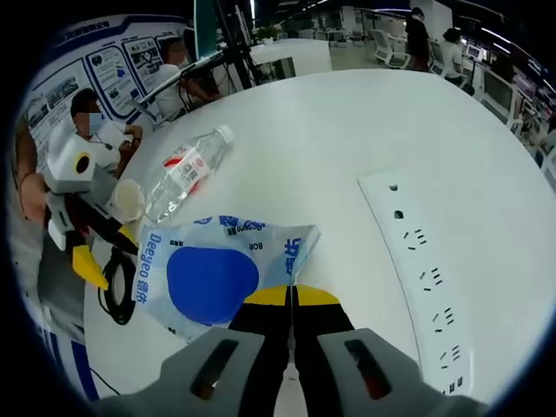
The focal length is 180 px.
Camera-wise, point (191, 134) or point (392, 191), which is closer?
point (392, 191)

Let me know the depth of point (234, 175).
23.9 centimeters

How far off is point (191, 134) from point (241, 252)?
35.5 centimeters

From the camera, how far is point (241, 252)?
15.1 centimeters

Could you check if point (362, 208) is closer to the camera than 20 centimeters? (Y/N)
Y

